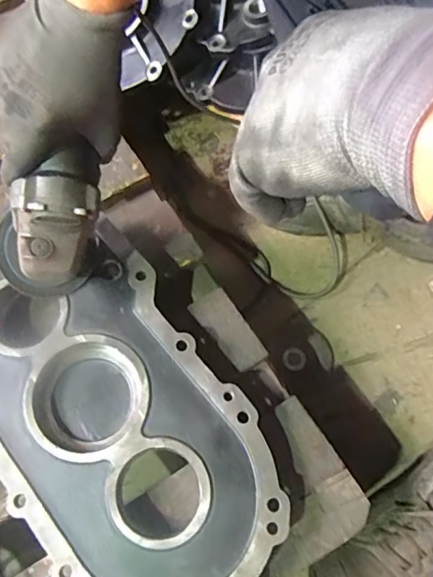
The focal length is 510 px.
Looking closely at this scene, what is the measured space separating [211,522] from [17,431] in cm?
18.8

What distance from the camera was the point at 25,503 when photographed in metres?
0.42

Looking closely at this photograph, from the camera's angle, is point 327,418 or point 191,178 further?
point 191,178

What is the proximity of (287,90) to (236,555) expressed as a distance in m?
0.36

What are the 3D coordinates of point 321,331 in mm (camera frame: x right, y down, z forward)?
(131, 55, 668)

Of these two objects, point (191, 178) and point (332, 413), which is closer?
point (332, 413)

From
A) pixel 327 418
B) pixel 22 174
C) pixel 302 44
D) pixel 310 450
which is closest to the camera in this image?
pixel 302 44

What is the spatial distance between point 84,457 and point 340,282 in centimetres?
40.7

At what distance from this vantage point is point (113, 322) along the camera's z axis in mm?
486

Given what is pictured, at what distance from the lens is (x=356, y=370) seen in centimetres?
65.2

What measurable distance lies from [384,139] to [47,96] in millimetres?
259

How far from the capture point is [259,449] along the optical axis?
44.7cm

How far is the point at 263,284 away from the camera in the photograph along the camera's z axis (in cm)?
69.0

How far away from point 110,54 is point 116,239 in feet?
0.68

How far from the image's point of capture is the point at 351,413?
2.123ft

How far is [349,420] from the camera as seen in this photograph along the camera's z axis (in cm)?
64.3

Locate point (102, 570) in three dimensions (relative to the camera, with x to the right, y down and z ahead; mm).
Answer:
(-95, 231, 411)

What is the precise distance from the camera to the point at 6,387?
456mm

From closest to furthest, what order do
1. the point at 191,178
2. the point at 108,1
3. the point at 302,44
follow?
the point at 302,44 < the point at 108,1 < the point at 191,178

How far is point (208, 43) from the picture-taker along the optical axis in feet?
2.11

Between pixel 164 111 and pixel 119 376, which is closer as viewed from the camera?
pixel 119 376

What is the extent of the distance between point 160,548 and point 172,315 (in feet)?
0.70

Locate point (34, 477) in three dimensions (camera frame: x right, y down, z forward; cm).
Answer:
(-16.0, 16.4, 43.1)
